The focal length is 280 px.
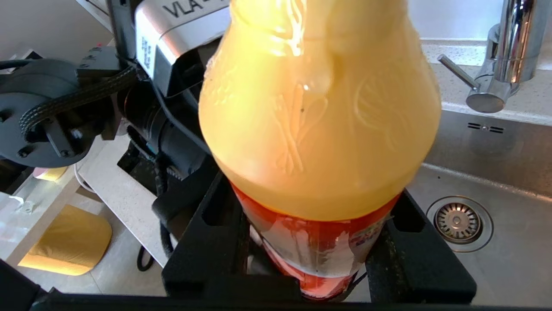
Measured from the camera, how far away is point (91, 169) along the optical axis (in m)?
0.929

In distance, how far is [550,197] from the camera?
0.490 metres

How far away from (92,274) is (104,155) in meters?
1.509

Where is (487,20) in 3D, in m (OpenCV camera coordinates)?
(0.303, -0.192, 0.390)

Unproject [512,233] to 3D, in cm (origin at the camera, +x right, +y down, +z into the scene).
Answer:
(43.0, 14.1, 49.5)

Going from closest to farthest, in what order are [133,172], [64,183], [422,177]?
1. [422,177]
2. [133,172]
3. [64,183]

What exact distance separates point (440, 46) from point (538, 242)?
1.237 feet

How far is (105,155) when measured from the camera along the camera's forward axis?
0.931 metres

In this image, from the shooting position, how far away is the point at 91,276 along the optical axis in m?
1.959

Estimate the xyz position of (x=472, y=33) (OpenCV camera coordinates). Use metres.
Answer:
(0.301, -0.185, 0.418)

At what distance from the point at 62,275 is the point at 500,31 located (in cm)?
272.7

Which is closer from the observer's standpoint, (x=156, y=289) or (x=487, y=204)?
(x=487, y=204)

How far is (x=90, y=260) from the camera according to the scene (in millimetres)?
1962

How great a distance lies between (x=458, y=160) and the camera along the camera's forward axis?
0.552 m

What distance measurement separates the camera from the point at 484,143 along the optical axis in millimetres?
476

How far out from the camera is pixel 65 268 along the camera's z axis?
186.7 centimetres

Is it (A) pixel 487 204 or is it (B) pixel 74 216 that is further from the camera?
(B) pixel 74 216

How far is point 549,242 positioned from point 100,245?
2.380 metres

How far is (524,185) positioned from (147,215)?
0.784 metres

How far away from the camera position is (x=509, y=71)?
14.19 inches

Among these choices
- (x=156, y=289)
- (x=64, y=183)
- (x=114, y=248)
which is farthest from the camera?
(x=114, y=248)

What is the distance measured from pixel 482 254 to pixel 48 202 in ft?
4.266
